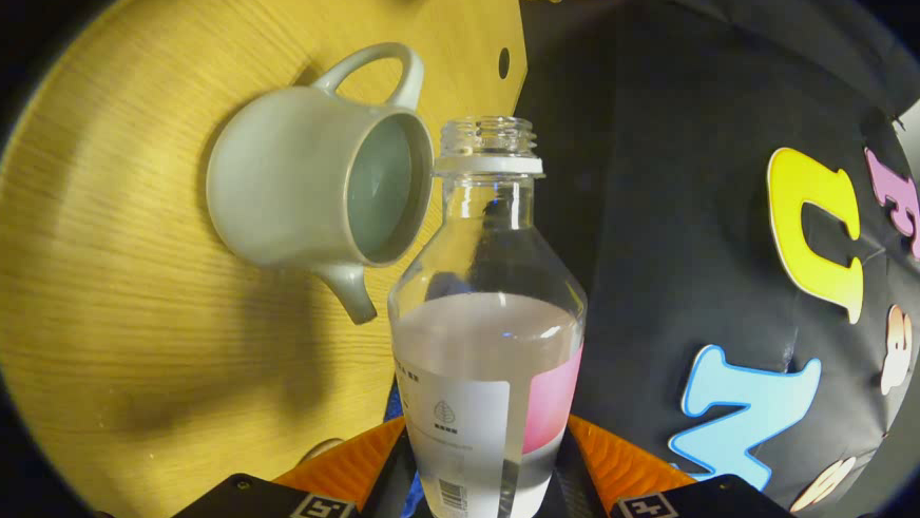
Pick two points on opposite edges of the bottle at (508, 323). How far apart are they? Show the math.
True span ≈ 5.1 cm
Edge pixels: (393, 339), (584, 314)
Span in pixels = √((584 − 393)² + (339 − 314)²) = 193 px
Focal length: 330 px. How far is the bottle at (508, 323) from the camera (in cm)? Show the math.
Depth = focal length × true span ÷ span in pixels = 330 × 5.1 ÷ 193 = 8.7 cm
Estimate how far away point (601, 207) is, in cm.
42.8
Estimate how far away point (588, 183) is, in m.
0.439
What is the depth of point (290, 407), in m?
0.190
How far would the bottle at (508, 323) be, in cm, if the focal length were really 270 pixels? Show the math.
Depth = focal length × true span ÷ span in pixels = 270 × 5.1 ÷ 193 = 7.1 cm
